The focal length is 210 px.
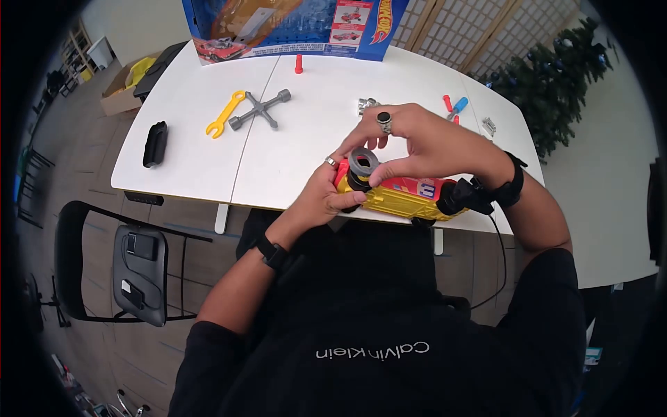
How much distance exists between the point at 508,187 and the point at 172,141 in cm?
60.7

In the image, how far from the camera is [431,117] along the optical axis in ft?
0.594

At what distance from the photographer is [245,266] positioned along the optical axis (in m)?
0.292

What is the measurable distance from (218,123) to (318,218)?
1.001 ft

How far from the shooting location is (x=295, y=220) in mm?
304

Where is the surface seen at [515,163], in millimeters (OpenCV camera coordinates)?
(210, -58, 184)

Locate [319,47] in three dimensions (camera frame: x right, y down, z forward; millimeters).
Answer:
(-51, -436, 440)

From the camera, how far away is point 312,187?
1.004 feet

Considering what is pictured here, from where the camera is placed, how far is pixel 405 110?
0.187 metres

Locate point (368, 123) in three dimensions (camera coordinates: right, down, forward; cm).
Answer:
(2.9, -8.8, 20.0)

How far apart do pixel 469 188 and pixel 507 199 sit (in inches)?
2.23

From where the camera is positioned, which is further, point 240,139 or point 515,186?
point 240,139

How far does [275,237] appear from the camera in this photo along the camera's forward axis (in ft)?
1.006

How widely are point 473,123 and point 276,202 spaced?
580 mm

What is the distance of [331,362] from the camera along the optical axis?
7.07 inches

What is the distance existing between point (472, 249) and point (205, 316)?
1.503 meters

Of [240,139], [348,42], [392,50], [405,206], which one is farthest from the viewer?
[392,50]

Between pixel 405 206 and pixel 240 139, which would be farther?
pixel 240 139

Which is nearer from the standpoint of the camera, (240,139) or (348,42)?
(240,139)

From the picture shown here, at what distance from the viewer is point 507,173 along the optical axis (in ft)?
0.591

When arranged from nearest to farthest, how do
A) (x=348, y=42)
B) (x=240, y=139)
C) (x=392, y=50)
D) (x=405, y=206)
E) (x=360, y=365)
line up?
(x=360, y=365), (x=405, y=206), (x=240, y=139), (x=348, y=42), (x=392, y=50)

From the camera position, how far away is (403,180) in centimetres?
28.6

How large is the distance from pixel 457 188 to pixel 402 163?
0.325 feet
